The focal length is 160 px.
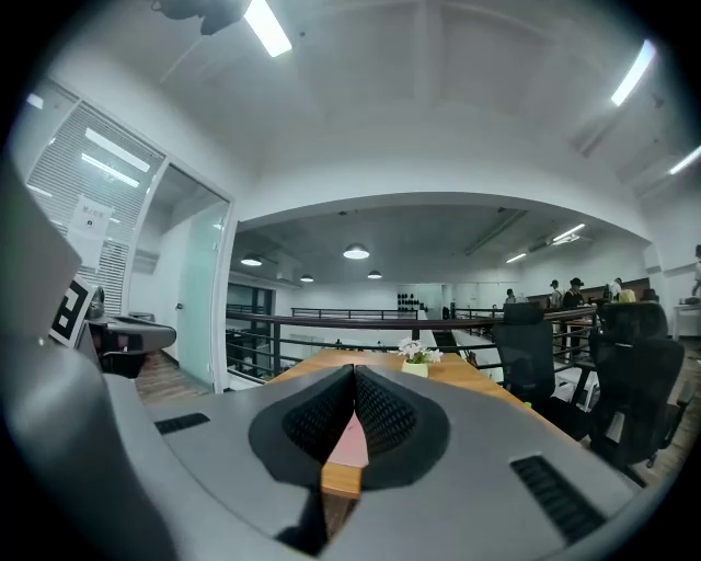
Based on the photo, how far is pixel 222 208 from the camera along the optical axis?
5.593 ft

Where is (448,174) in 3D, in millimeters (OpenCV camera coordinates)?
(970, -1140, 1400)

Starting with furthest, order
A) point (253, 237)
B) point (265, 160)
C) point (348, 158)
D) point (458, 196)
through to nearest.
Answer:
point (253, 237), point (265, 160), point (348, 158), point (458, 196)

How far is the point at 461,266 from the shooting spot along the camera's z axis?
18.736ft

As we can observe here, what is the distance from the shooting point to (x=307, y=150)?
1871mm

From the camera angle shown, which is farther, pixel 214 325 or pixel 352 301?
pixel 352 301

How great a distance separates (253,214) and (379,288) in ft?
18.018

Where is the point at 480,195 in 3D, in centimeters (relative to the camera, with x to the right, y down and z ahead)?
(127.4, -90.5, 132.7)

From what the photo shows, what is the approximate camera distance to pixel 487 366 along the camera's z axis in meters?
1.222

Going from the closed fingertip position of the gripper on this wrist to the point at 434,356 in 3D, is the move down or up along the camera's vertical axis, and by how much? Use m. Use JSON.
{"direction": "down", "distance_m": 0.292}

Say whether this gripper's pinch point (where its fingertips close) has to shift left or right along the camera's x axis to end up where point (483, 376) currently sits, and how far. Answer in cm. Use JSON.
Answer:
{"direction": "right", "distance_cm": 65.4}

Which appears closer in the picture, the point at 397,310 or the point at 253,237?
the point at 253,237

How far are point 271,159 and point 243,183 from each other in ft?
1.958

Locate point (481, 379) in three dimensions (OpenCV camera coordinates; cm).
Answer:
(60.4, 45.8, 61.1)

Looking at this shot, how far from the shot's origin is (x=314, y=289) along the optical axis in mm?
7161

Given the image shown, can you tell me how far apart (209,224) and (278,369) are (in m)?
2.021

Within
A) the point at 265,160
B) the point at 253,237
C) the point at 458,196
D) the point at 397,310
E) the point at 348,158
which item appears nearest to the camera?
the point at 458,196

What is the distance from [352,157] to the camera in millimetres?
1688

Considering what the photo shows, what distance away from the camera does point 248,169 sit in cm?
189.7

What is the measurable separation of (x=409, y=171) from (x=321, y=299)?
20.558 ft

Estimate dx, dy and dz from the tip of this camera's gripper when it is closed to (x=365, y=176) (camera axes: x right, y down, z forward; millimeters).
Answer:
(114, -1213, 1492)

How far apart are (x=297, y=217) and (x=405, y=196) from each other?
128.8cm

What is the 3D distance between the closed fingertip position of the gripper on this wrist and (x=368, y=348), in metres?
1.410

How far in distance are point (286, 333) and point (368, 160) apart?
741.7cm

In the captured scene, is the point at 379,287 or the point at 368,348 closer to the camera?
the point at 368,348

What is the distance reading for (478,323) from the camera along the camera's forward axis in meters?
1.196

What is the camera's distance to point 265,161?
2056 mm
